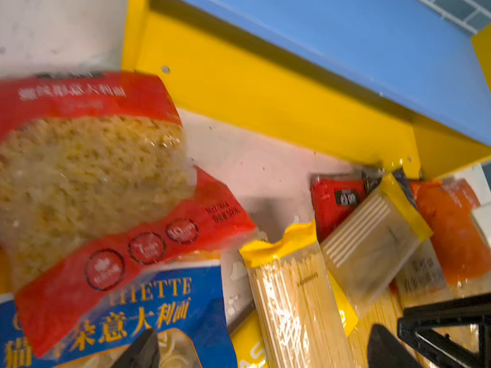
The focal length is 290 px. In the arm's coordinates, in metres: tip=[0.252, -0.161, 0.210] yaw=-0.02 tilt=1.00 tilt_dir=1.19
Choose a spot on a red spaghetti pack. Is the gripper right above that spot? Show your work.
Red spaghetti pack: at (97, 203)
Where the gripper would land: (146, 326)
Error right in the picture ≈ -0.056 m
Error up in the picture ≈ 0.075 m
Picture right, in the arm's axes = (cos(yaw), sin(yaw)) = (cos(-0.02), sin(-0.02)) = (1.000, -0.020)
Picture up, in the arm's axes = (-sin(yaw), cos(yaw)) = (0.020, 1.000)
Move = error right * picture right + error up * picture up = -0.056 * (1.000, -0.020) + 0.075 * (0.020, 1.000) = (-0.054, 0.076) m
New position = tip + move = (0.252, -0.161) + (-0.054, 0.076) = (0.198, -0.085) m
Length of the move = sqrt((-0.054)^2 + 0.076^2) = 0.093 m
Lined up (within 0.02 m)? 0.093 >= 0.02, so no
